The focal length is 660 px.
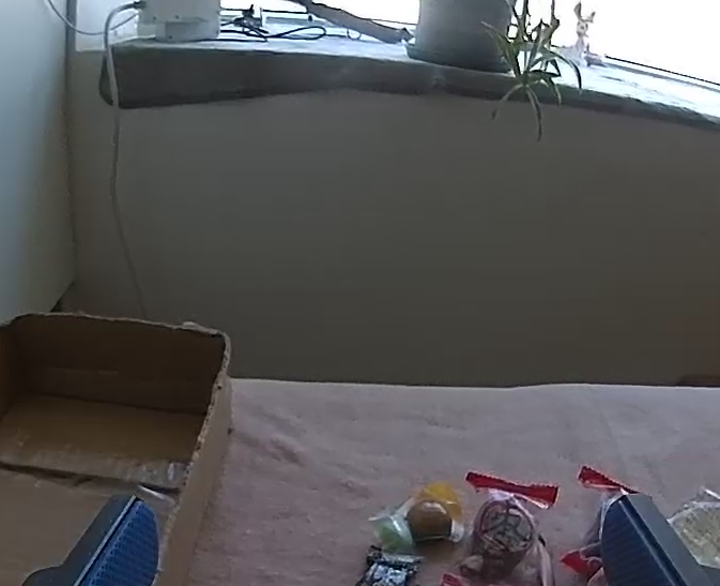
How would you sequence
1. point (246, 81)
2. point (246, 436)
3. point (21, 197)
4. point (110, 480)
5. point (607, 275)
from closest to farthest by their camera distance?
1. point (110, 480)
2. point (246, 436)
3. point (21, 197)
4. point (246, 81)
5. point (607, 275)

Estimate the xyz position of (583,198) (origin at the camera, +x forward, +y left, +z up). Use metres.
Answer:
(0.867, -0.307, 0.132)

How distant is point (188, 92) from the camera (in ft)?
2.56

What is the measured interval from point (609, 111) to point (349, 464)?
25.44 inches

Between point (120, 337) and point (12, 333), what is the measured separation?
8.0cm

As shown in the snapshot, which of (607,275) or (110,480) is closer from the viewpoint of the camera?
(110,480)

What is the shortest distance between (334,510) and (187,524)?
9.7 cm

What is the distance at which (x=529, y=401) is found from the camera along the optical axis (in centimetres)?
47.7

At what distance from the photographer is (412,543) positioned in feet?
1.09

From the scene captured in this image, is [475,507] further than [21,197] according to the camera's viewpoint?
No

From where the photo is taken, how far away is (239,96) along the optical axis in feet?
2.58

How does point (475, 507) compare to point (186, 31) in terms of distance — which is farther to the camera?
point (186, 31)

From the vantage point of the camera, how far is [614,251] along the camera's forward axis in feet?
2.96

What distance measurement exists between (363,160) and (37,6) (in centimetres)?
44.4

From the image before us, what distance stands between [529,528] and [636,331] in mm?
729

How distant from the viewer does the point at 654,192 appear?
0.87 m

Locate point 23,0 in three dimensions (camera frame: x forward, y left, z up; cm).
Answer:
(59.0, 36.1, 31.6)

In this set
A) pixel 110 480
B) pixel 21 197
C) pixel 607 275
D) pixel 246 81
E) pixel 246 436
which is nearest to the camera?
pixel 110 480

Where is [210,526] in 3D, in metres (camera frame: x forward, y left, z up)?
(0.338, 0.083, -0.127)

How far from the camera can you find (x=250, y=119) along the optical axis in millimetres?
796

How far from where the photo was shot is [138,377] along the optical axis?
0.41m

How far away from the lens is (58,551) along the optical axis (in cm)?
30.0

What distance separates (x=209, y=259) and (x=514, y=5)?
523mm
